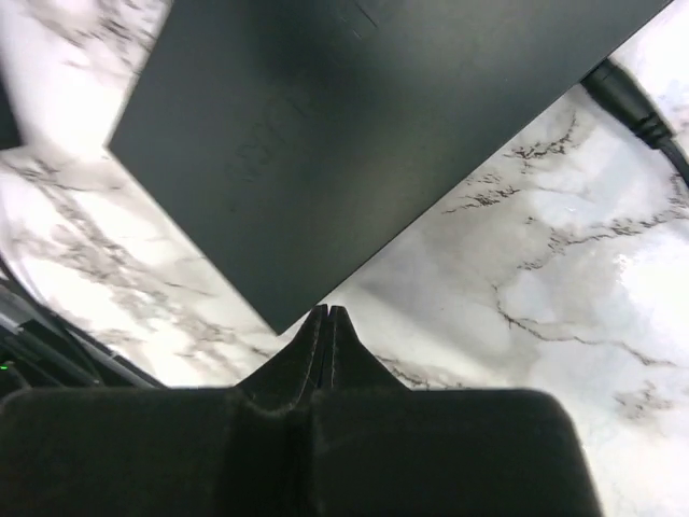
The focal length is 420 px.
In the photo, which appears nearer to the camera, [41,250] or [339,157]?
[339,157]

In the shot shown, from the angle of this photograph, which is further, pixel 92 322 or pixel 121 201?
pixel 92 322

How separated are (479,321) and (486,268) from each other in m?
0.02

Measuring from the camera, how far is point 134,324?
0.784ft

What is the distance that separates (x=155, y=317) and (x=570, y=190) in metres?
0.21

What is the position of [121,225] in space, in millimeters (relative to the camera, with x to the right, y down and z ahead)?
(-113, -18, 210)

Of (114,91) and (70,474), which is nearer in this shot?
(70,474)

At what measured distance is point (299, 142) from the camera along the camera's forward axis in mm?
125

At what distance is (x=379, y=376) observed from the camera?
0.279ft

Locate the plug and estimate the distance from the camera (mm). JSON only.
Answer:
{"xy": [628, 99], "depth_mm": 102}

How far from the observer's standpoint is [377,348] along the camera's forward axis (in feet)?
0.58

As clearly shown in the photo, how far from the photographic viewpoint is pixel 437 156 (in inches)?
4.41

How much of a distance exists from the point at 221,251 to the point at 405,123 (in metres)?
0.08

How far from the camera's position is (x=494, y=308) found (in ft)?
0.49

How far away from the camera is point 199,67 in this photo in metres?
0.13

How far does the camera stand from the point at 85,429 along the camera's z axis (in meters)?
0.03

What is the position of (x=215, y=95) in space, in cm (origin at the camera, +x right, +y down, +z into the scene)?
(-4.1, -5.2, 13.1)

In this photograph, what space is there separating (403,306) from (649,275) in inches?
3.18
